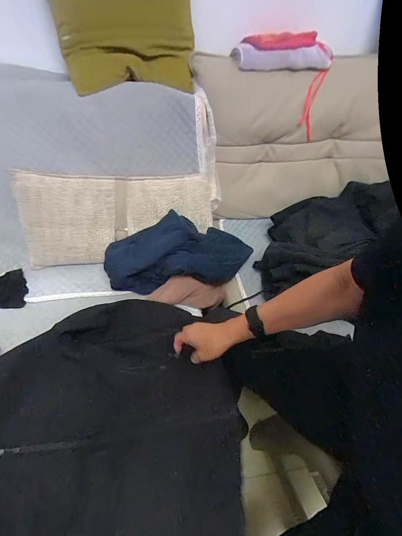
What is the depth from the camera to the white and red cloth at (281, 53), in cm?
86.1
